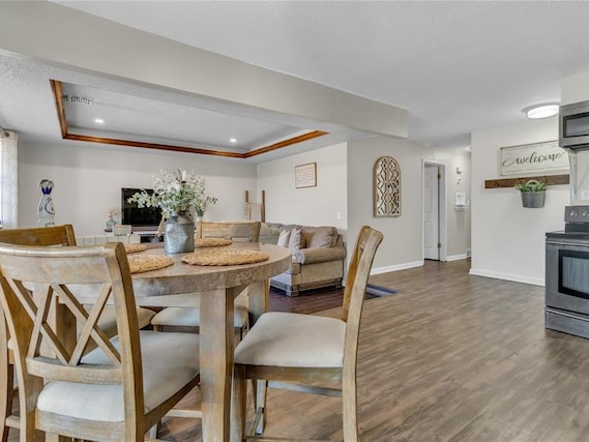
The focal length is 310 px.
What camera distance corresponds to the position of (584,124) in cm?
290

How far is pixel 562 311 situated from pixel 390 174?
3.26 metres

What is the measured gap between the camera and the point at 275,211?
6.61 m

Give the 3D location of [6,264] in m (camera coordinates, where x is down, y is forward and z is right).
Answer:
(0.11, 0.79, -0.73)

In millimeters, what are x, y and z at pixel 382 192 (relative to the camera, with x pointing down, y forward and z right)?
(-509, 5389, 1545)

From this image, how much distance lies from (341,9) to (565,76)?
260cm

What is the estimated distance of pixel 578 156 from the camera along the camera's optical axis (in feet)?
10.3

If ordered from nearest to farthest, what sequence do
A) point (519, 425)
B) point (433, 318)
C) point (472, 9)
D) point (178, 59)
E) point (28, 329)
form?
point (28, 329), point (519, 425), point (472, 9), point (178, 59), point (433, 318)

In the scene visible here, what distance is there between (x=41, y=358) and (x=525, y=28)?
131 inches

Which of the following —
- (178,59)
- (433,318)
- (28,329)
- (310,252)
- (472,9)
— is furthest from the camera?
(310,252)

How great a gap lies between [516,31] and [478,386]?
255 cm

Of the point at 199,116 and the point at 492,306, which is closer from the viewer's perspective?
the point at 492,306

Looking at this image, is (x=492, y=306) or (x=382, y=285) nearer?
(x=492, y=306)

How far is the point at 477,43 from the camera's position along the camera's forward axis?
2.46 metres

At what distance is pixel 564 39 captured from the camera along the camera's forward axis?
2.41 m

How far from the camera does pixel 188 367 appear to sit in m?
1.05

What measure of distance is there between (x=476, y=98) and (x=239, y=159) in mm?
4627

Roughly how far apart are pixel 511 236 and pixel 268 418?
184 inches

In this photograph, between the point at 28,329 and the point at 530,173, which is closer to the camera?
the point at 28,329

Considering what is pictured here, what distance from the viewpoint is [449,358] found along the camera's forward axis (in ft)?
7.71

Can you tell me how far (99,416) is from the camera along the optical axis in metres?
0.84

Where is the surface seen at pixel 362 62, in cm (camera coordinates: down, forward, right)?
(-142, 276, 61)

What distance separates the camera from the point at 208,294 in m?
1.08
